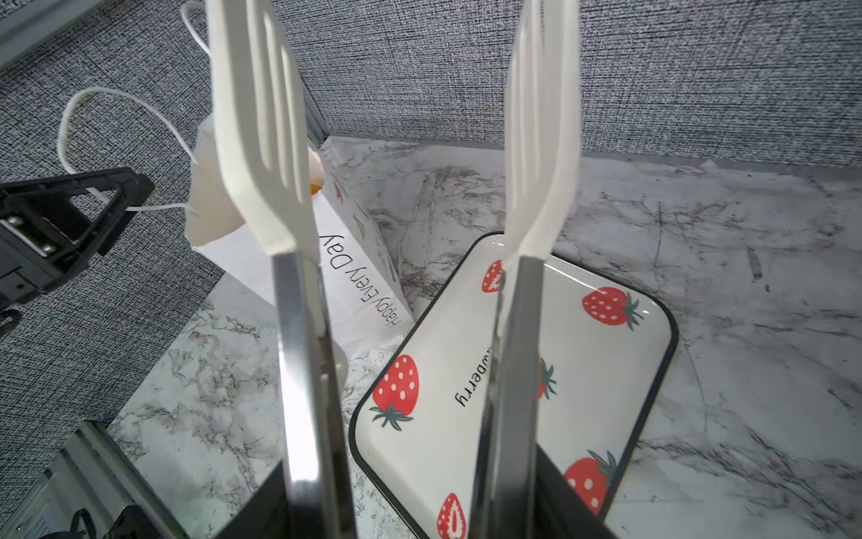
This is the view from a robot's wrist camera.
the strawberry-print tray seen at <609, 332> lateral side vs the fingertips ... Right
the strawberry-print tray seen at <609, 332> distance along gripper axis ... 0.235 m
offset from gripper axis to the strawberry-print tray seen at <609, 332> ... 0.225 m to the right / 0.149 m down
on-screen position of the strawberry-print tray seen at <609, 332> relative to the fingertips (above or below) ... Above
